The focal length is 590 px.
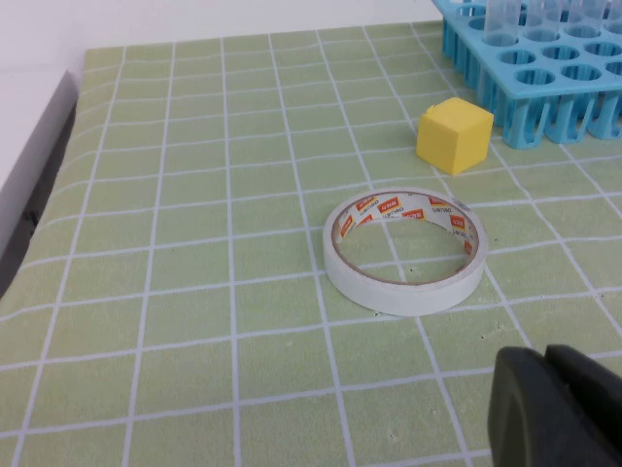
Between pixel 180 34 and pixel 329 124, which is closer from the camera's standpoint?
pixel 329 124

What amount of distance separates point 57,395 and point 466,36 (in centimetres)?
42.3

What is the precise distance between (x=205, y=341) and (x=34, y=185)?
0.302 m

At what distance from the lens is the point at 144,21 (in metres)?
0.654

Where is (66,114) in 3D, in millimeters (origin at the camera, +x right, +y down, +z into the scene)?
(-263, -135, 636)

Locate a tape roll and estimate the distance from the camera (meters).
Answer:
(405, 249), 0.379 meters

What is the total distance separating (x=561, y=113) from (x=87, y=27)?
1.627 feet

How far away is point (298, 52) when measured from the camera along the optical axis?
0.638 m

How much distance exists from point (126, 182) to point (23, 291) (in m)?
0.122

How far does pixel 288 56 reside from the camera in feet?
2.059

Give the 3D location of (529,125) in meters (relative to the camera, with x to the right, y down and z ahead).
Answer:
(0.169, -0.090, 0.466)

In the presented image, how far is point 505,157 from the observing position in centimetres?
46.0

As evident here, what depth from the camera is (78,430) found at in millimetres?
285

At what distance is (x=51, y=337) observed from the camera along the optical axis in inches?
13.07

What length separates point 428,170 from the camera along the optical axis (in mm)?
450

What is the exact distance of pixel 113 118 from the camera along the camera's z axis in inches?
21.10

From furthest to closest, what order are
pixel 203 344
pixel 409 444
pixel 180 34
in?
pixel 180 34 → pixel 203 344 → pixel 409 444

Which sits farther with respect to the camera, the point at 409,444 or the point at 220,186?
the point at 220,186
